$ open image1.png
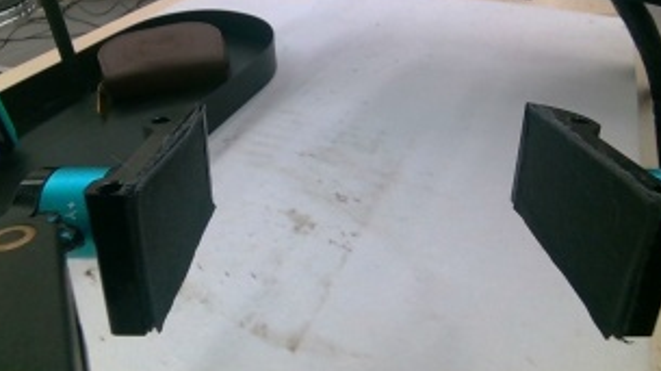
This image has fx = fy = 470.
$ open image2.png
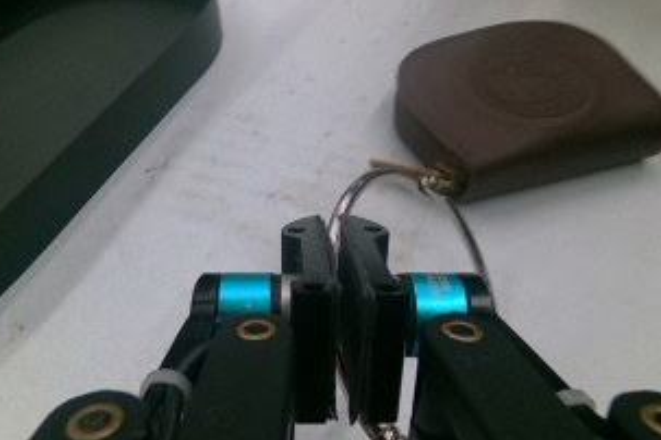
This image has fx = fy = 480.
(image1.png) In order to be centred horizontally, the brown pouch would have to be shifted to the right.
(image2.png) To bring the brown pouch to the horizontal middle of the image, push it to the left.
